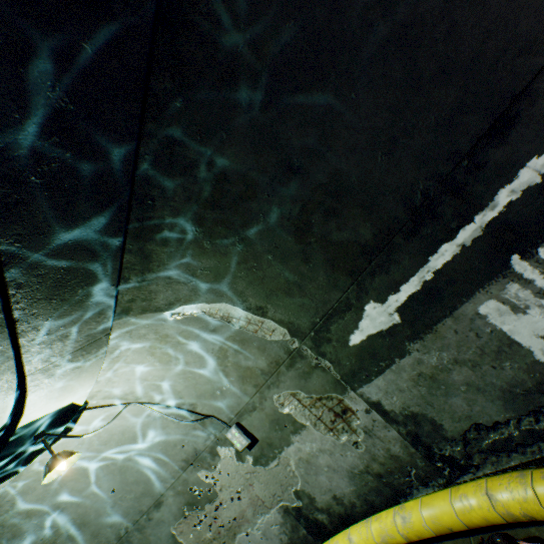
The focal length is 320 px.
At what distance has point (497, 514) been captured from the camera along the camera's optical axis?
3.06 meters

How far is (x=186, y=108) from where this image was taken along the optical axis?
221cm

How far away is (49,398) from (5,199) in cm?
264

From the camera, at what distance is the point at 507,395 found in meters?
3.10

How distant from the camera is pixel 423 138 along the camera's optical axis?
2.59 metres

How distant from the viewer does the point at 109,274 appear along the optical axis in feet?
9.03

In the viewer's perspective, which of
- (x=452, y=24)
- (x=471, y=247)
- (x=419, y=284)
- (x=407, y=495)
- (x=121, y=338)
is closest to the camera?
(x=452, y=24)

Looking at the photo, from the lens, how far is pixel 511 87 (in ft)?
7.42

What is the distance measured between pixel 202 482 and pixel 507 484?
4754 mm

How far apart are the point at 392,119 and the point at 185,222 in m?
1.92

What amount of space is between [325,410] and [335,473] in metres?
1.15

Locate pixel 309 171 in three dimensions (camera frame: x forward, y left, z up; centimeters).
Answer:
(285, -33, 87)

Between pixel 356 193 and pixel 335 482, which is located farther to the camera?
pixel 335 482

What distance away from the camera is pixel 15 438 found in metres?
3.46

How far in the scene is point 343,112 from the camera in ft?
8.29

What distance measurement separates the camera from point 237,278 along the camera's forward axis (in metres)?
3.73

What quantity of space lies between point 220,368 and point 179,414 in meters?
1.32

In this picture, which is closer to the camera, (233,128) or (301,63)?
(301,63)

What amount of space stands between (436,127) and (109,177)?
2406 millimetres

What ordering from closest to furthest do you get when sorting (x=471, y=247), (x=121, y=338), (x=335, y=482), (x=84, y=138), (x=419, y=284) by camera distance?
(x=84, y=138), (x=471, y=247), (x=419, y=284), (x=121, y=338), (x=335, y=482)

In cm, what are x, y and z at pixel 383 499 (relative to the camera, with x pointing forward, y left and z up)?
(452, -162, -332)

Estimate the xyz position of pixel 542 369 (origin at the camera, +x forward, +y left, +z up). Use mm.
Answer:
(2848, -2452, -884)

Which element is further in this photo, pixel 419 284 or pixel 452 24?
pixel 419 284
